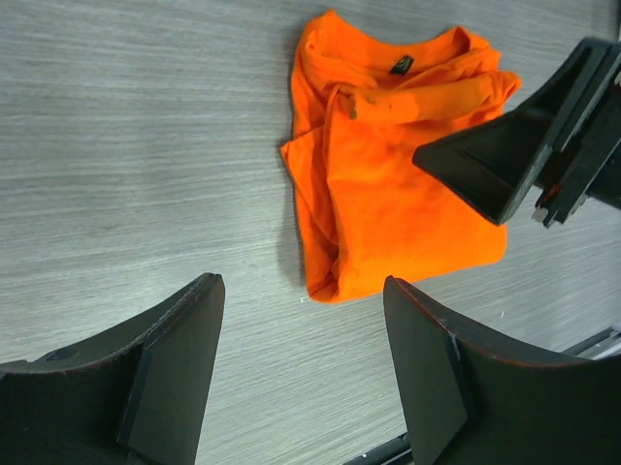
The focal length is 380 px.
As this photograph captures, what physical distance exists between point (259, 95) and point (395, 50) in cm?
12.3

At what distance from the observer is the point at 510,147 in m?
0.213

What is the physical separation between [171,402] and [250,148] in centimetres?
19.4

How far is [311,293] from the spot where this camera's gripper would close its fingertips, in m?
0.139

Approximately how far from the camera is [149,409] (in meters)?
0.079

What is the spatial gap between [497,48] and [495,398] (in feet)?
1.318

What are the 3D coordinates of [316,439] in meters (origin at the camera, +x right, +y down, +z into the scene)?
(0.005, 0.180, 0.333)

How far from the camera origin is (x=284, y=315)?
294 millimetres

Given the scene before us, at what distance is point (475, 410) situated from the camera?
0.069 metres

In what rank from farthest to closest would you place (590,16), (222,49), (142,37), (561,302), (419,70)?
(561,302)
(590,16)
(419,70)
(222,49)
(142,37)

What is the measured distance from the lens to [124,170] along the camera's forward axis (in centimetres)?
22.1

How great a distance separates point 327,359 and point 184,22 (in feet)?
0.881

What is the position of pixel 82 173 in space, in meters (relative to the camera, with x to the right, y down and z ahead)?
(-0.127, -0.034, 0.210)

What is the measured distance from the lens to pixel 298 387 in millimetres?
313

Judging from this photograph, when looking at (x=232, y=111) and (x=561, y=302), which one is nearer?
(x=232, y=111)

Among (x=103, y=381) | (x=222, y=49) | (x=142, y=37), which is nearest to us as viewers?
(x=103, y=381)

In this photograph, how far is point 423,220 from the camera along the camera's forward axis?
11.50 inches

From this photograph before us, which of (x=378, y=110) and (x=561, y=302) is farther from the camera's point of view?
(x=561, y=302)

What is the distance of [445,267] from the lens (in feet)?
1.029

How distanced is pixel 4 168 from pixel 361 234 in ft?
0.672

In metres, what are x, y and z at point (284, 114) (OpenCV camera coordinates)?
(-0.019, -0.084, 0.267)

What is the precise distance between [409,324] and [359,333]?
23.6 cm

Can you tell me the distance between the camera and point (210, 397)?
27.3 cm

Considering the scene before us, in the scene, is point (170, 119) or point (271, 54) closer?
point (170, 119)

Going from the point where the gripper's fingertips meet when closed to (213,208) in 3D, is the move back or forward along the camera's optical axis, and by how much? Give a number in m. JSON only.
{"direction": "forward", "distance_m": 0.103}

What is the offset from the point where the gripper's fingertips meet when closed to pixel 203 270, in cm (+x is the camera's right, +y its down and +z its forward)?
(-6.9, 0.6, 10.6)

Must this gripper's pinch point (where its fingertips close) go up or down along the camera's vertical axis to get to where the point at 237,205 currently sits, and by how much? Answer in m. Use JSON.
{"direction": "up", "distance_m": 0.038}
